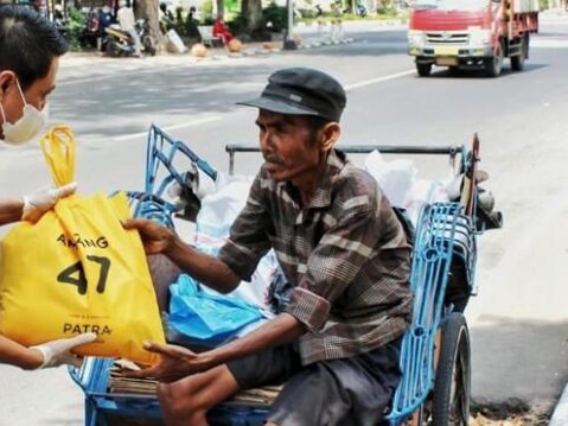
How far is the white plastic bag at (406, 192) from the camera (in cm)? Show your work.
Edge pixels: (365, 156), (416, 224)
Real span ≈ 29.8 cm
Span in pixels = √((416 − 365)² + (224 − 156)²) = 85 px
Focal length ≈ 1230 px
Distance from the camera = focal length × real span ÷ span in pixels = 1230 × 29.8 ÷ 85 = 431.2 cm
